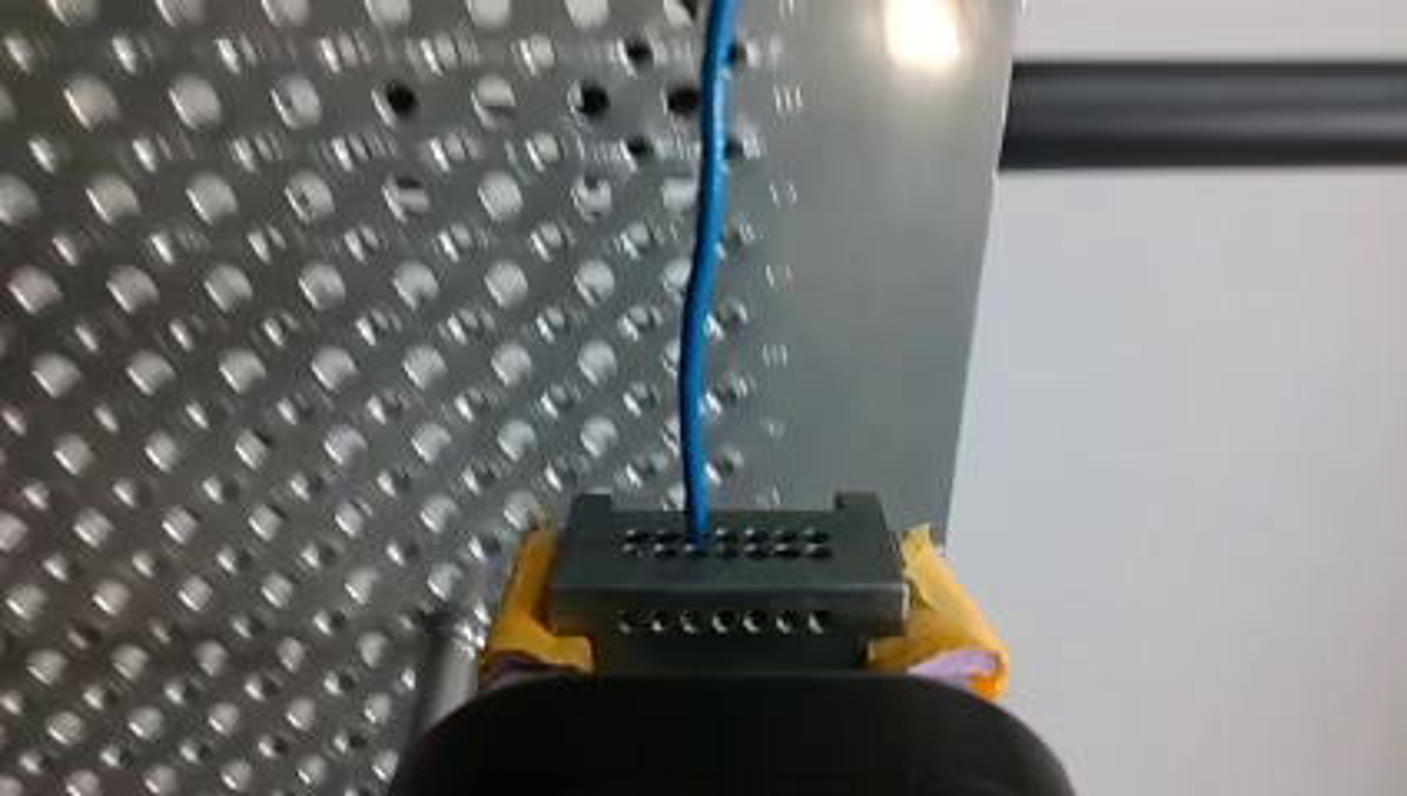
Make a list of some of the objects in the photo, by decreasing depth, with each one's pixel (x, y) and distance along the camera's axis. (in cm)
1. black metal bar: [1063, 114], 25.5 cm
2. perforated metal panel: [310, 310], 22.5 cm

